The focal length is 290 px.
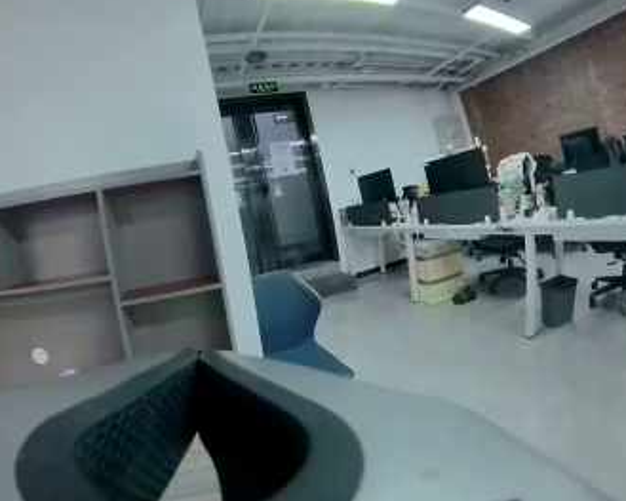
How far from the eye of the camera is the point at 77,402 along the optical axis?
0.171ft

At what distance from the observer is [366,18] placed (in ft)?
8.537

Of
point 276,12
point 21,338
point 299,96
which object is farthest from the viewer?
point 299,96

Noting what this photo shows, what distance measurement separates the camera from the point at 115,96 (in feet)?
1.950

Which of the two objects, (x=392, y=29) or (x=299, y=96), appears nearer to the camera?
(x=392, y=29)

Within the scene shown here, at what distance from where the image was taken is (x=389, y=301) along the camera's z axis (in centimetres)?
324.7

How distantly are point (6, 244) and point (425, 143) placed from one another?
17.133 ft

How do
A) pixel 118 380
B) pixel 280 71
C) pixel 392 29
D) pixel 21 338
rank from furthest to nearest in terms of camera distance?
1. pixel 280 71
2. pixel 392 29
3. pixel 21 338
4. pixel 118 380

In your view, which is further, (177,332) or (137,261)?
(177,332)

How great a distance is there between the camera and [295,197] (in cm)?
387.6

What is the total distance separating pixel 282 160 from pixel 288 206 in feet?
2.036

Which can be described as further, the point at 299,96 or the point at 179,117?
the point at 299,96

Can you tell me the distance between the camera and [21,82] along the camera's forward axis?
0.443 m

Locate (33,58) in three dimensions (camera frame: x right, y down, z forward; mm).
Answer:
(-784, -580, 448)

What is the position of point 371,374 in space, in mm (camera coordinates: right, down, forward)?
(420, 813, 1987)

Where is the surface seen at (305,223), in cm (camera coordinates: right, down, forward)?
(-9.4, -35.4, 395.8)

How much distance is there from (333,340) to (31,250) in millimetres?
2339

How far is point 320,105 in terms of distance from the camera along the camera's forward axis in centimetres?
386.8

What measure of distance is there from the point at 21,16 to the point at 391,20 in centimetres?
342.9

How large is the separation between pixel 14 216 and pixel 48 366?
1.538ft

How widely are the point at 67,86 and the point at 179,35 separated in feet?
1.295

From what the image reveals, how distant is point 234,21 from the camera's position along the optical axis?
6.755 ft

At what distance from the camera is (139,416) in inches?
2.55
